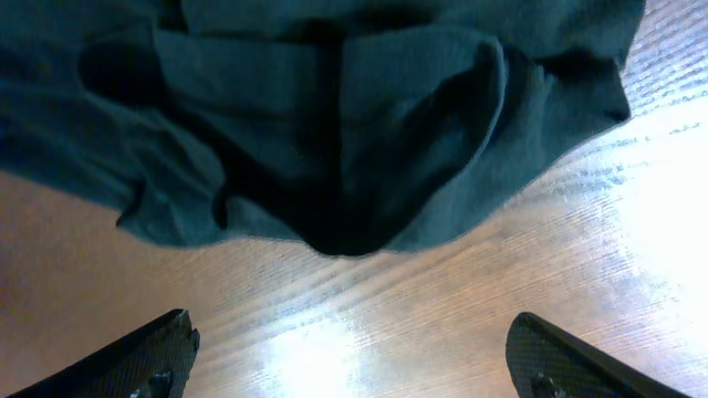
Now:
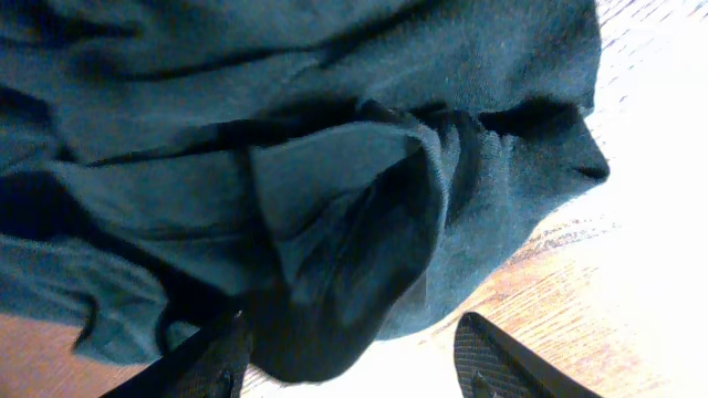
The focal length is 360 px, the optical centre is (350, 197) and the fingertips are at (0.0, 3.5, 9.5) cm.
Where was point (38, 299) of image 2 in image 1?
[85, 176]
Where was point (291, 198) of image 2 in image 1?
[369, 89]
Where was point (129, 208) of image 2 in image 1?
[216, 82]
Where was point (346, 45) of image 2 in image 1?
out of view
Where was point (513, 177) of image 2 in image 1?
[547, 114]
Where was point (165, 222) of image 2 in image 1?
[244, 101]
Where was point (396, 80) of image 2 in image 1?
[466, 9]
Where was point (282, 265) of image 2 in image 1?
[341, 153]
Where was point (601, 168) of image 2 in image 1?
[623, 112]
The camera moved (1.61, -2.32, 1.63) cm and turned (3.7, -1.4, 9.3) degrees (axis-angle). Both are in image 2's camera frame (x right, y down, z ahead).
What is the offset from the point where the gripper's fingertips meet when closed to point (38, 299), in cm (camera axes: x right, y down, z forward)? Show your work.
Same point in image 1: (85, 176)
Lens distortion: small
Corrected for the turn = (85, 176) rotated by (-3.7, 1.4, -9.3) degrees = (100, 241)
Parallax in x = 100 − 38 = 62 px
Pixels from centre = 100 − 350 = -250 px
Depth = (focal length × move right − pixels from centre × move ahead) / parallax = (360 × 1.61 − (-250) × 1.63) / 62 = (579.6 − (-407.5)) / 62 = 987.1 / 62 = 15.9 cm
Right of the camera ≈ -14.0 cm
Down from the camera ≈ 4.5 cm
From the fingertips = (right, down, depth) − fingertips = (-14.0, 4.5, 15.9) − (0.0, 3.5, 9.5) = (-14.0, 1.0, 6.4) cm
Between the fingers? no
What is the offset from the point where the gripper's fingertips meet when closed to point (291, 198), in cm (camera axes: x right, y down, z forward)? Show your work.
Same point in image 1: (369, 89)
Lens distortion: small
Corrected for the turn = (369, 89) rotated by (-3.7, 1.4, -9.3) degrees = (362, 111)
Parallax in y = 111 − 198 = -87 px
Pixels from centre = 111 − 197 = -86 px
Depth = (focal length × move down − pixels from centre × move ahead) / parallax = (360 × (-2.32) − (-86) × 1.63) / (-87) = (-835.2 − (-140.18)) / (-87) = -695.02 / (-87) = 8.0 cm
Right of the camera = (x − centre x) × depth / focal length = (291 − 350) × 8.0 / 360 = -1.3 cm
Down from the camera = (y − centre y) × depth / focal length = (198 − 197) × 8.0 / 360 = 0.0 cm
From the fingertips = (right, down, depth) − fingertips = (-1.3, 0.0, 8.0) − (0.0, 3.5, 9.5) = (-1.3, -3.5, -1.5) cm
Between the fingers? no
